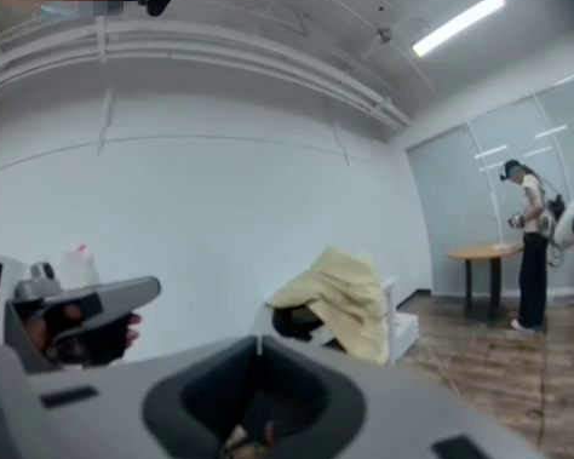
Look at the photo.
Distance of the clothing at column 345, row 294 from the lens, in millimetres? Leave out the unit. 366
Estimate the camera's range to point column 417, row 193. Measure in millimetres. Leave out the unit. 2663
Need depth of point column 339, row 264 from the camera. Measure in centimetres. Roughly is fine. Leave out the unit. 39
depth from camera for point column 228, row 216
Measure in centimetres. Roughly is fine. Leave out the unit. 131
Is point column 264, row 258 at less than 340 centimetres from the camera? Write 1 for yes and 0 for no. 1
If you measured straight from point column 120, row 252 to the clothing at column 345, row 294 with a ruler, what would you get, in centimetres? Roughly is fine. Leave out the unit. 129
